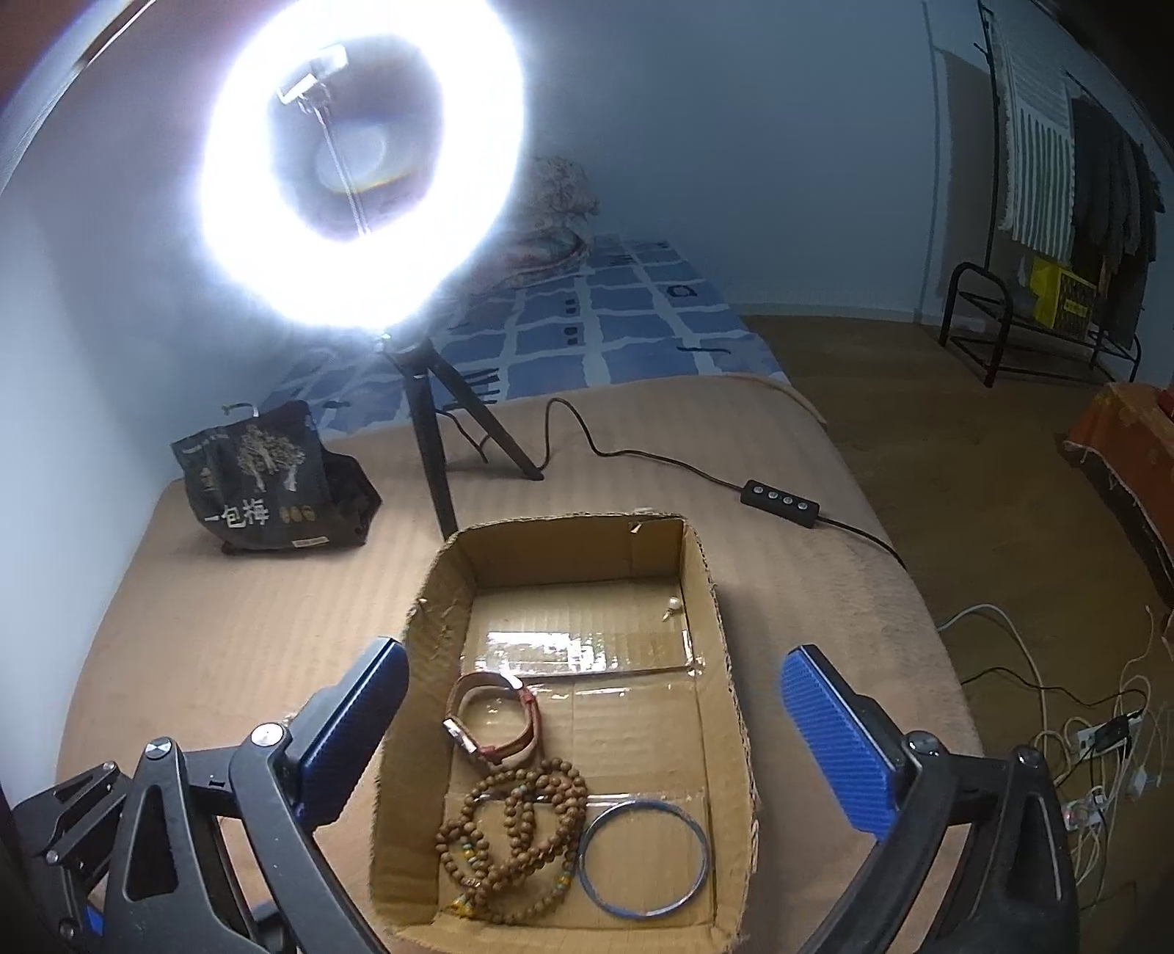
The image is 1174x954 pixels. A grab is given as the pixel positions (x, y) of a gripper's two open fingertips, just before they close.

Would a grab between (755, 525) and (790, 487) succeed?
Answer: Yes

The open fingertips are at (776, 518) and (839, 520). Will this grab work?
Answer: No

